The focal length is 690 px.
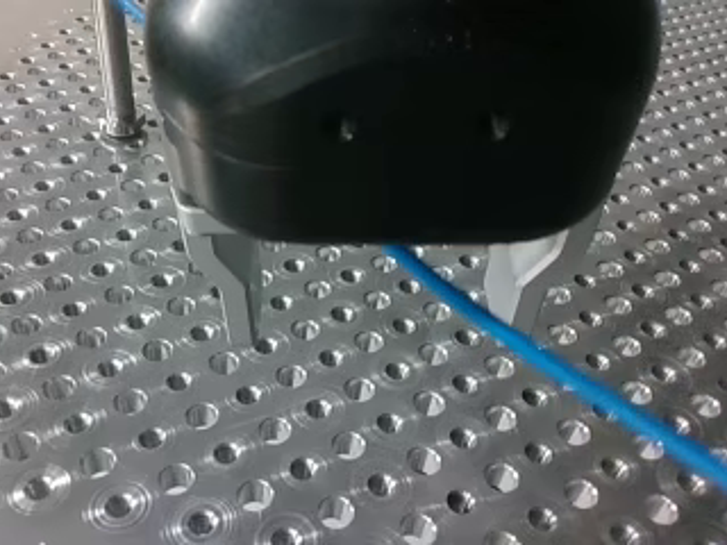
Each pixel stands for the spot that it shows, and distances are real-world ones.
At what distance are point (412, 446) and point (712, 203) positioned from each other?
19.2 centimetres

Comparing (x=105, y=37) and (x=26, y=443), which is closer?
(x=26, y=443)

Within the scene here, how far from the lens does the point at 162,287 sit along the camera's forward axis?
0.220m

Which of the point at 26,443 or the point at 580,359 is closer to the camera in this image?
the point at 26,443

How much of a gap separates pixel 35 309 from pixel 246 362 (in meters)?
0.067

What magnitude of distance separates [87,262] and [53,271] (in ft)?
0.036

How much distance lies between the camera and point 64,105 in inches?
12.01

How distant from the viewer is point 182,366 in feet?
0.640

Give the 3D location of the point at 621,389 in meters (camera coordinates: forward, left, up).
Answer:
(0.210, -0.077, -0.035)

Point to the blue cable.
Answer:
[587,398]

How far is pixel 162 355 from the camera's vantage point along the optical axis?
0.653 ft

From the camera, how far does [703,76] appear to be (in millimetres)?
414

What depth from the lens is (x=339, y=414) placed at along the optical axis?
18.8 centimetres

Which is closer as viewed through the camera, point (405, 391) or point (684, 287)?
point (405, 391)

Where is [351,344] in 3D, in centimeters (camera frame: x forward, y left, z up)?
(21.0, 0.4, -2.2)

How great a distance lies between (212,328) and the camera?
209mm

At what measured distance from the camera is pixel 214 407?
18.5cm

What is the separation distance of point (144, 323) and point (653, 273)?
0.179 m
